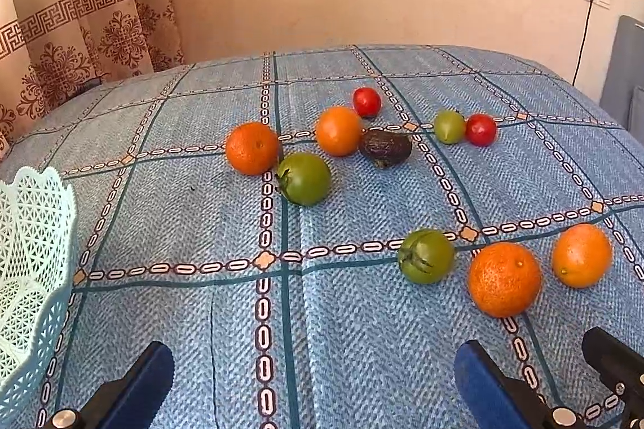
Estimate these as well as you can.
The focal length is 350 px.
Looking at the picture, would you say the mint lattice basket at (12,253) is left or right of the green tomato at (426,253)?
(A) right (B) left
B

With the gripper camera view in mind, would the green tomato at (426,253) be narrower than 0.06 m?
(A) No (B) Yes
B

